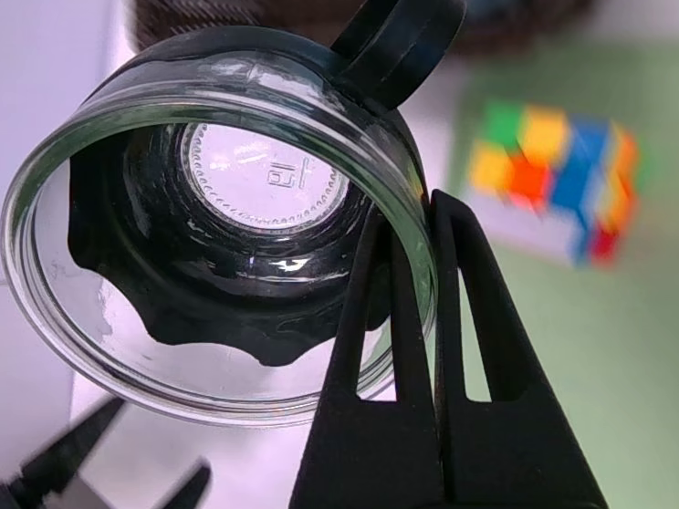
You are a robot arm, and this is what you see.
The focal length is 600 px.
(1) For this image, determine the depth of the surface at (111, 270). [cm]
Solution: 13.2
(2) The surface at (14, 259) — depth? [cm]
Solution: 11.7
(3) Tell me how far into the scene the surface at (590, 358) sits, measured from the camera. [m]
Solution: 0.281
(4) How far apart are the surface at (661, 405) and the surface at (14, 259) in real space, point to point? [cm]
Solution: 26.0
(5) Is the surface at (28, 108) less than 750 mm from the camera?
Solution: yes
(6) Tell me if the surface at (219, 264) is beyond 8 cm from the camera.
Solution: yes
